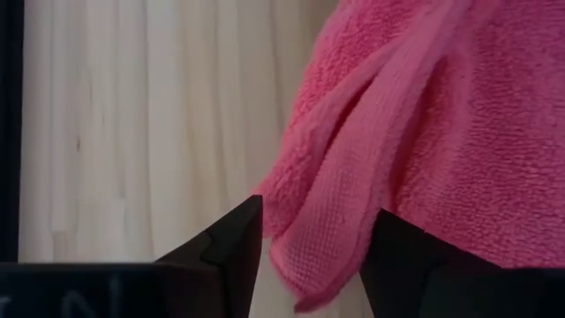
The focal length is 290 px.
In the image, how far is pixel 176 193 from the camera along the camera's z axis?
0.178 metres

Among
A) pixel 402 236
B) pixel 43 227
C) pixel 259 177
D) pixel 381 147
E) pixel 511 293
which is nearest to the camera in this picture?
pixel 511 293

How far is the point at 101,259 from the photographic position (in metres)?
0.190

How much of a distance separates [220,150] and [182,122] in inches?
1.33

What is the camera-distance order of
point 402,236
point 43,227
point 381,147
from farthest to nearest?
point 43,227
point 381,147
point 402,236

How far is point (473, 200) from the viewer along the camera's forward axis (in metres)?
0.112

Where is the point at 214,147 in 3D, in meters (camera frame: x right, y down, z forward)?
(-0.042, -0.008, 0.172)

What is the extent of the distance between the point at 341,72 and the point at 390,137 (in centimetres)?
3.2

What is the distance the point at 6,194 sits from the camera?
0.220 meters

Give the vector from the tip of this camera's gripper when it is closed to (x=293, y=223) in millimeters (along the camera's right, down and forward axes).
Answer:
(-7, 5, 2)

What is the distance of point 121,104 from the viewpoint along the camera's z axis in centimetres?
19.8

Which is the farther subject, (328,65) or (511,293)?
(328,65)

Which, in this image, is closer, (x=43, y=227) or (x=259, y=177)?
(x=259, y=177)

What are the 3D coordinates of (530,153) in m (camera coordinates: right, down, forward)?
(0.095, -0.003, 0.109)

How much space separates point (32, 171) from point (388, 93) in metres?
0.262

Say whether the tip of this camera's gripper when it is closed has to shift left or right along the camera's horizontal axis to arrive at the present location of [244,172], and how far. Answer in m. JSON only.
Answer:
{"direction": "left", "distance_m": 0.033}

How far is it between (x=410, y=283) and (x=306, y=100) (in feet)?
0.254

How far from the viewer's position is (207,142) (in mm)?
174

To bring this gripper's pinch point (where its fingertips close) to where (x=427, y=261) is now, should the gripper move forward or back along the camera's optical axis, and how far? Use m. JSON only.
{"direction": "back", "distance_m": 0.049}

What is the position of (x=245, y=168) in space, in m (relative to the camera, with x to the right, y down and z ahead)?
(-0.022, 0.004, 0.165)

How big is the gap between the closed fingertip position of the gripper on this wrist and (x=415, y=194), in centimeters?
4.3

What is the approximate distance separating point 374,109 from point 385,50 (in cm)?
2.4

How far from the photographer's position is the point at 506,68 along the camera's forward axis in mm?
114

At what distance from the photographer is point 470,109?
0.114 m

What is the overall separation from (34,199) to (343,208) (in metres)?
0.240

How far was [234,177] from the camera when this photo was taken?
16.6 centimetres

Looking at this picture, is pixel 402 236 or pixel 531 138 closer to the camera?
pixel 402 236
